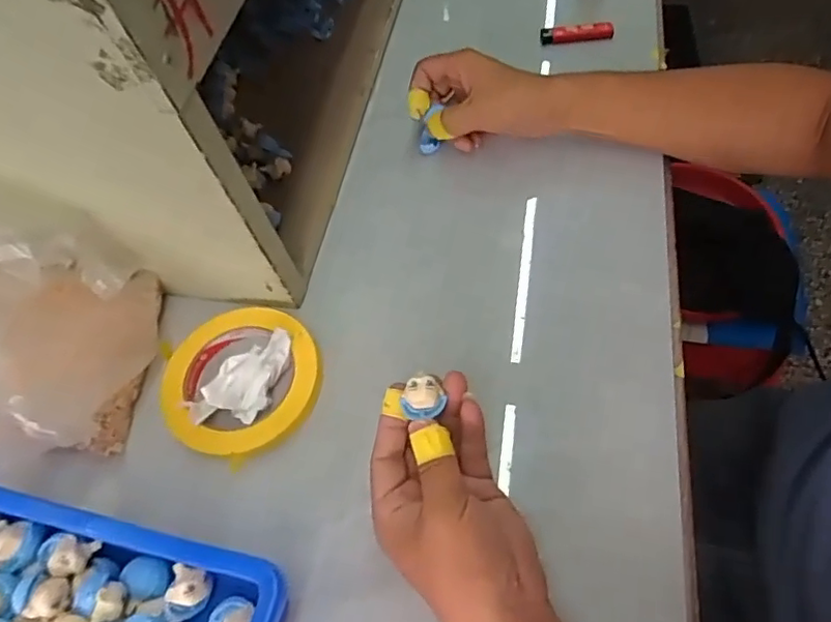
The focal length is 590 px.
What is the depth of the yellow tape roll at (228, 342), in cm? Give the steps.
Edges: (160, 381), (321, 381)
Real span ~ 11.9 cm
Span in the image = 321 - 160 = 161 px
Depth = focal length * real span / span in the image = 590 * 11.9 / 161 = 43.6 cm
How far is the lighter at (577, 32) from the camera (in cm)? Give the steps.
Edges: (539, 37), (614, 30)
Real span ~ 8.3 cm
Span in the image = sqrt((614 - 539)**2 + (37 - 30)**2) = 75 px
Depth = focal length * real span / span in the image = 590 * 8.3 / 75 = 65.3 cm
